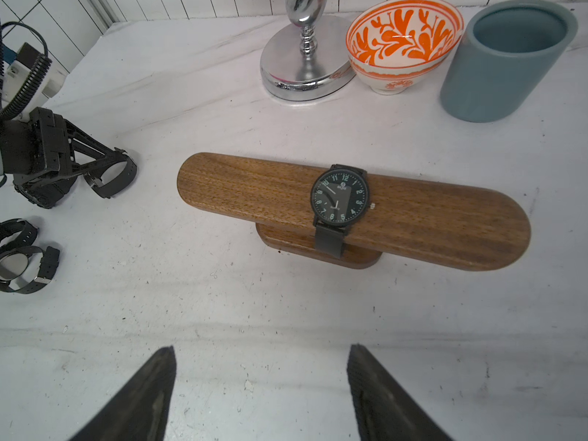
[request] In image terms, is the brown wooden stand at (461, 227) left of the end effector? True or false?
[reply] False
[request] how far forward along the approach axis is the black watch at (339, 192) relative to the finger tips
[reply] 12.5 cm
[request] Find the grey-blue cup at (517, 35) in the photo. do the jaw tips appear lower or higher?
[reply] Lower
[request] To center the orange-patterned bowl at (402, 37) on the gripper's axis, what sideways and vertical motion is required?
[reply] Right by 18.9 cm, then up by 14.5 cm
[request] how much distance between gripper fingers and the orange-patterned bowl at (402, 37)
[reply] 41.0 cm
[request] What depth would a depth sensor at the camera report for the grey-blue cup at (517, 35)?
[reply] 26.2 cm
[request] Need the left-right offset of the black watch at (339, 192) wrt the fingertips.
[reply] Right by 6.3 cm
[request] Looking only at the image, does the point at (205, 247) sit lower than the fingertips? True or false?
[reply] False
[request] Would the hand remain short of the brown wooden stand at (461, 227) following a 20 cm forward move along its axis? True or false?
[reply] False
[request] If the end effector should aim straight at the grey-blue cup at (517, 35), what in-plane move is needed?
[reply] Right by 27.2 cm, then up by 13.4 cm
